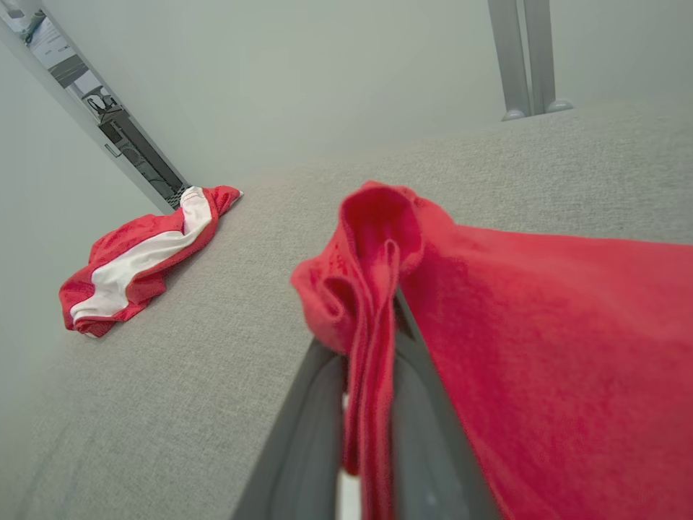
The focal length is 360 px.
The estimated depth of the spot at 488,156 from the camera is 29.5 cm.
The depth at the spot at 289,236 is 33.3 cm.
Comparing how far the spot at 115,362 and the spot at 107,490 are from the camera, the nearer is the spot at 107,490.
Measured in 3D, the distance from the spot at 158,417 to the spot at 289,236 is 17.5 cm.
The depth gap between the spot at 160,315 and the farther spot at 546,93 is 21.7 cm.
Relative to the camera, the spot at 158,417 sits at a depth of 25.0 cm.
